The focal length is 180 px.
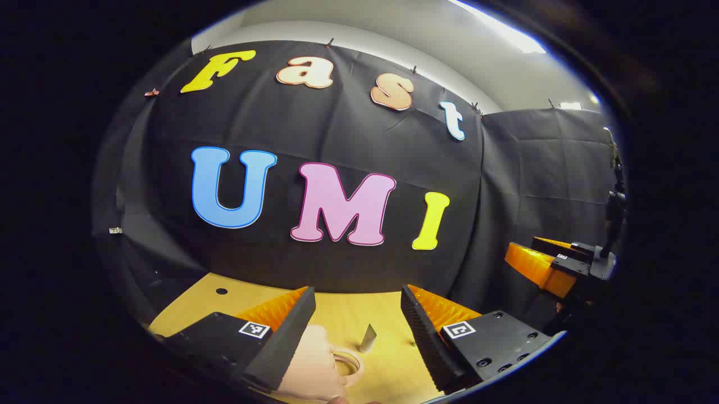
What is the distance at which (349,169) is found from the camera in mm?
623

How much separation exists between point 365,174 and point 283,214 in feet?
1.090

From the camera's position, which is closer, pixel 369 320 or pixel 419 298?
pixel 419 298

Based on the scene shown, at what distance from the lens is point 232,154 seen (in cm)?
49.3

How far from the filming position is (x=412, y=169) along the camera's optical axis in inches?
26.97

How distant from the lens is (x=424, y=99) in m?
0.692

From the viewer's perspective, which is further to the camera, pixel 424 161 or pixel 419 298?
pixel 424 161

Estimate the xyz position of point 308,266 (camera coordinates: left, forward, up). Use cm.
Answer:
(19.4, 64.2, -27.2)

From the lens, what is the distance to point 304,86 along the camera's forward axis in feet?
1.733

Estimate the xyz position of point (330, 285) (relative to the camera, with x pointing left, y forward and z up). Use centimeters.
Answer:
(11.7, 66.1, -37.5)

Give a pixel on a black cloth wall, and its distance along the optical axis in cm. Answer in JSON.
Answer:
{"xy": [337, 140], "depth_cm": 59.8}

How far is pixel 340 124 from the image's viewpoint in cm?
59.1

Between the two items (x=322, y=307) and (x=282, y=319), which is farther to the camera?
(x=322, y=307)

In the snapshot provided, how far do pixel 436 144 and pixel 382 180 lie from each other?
1.067ft

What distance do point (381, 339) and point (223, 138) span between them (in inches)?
37.56

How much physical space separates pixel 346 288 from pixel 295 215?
0.398m

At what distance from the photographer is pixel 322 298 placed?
65.4cm

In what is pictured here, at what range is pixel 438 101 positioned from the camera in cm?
69.8
